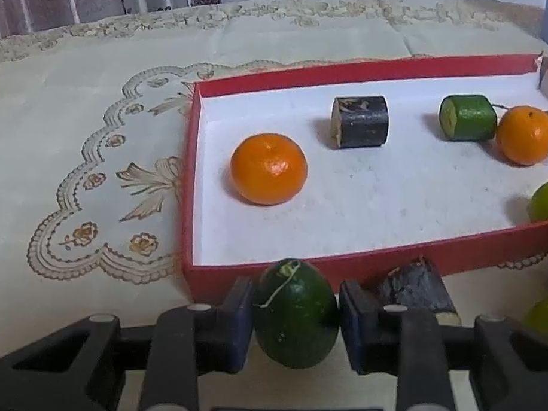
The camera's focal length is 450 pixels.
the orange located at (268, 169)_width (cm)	5
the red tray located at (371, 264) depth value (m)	0.20
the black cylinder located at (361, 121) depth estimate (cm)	28
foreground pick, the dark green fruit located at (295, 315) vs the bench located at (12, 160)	dark green fruit
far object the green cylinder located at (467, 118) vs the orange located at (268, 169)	green cylinder
